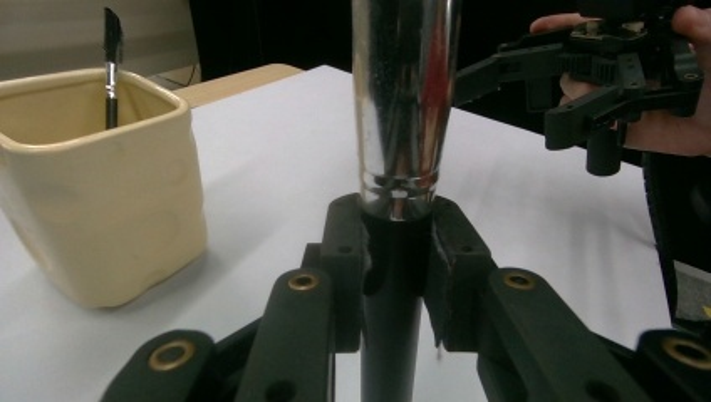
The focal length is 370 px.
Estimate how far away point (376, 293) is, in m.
0.088
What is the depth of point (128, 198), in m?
0.176
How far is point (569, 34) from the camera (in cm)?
24.9
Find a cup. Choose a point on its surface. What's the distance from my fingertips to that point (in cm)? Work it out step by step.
Where the fingertips would meet: at (387, 225), depth: about 11.4 cm
Cup: at (103, 186), depth: about 16.4 cm
Ahead = object depth - fingertip depth = 16.4 - 11.4 = 5.0 cm
Right of the fingertips: about -12.4 cm
Down from the fingertips: about -1.4 cm
Distance = sqrt(ahead^2 + right^2 + down^2) = sqrt(5.0^2 + (-12.4)^2 + (-1.4)^2) = 13.4 cm
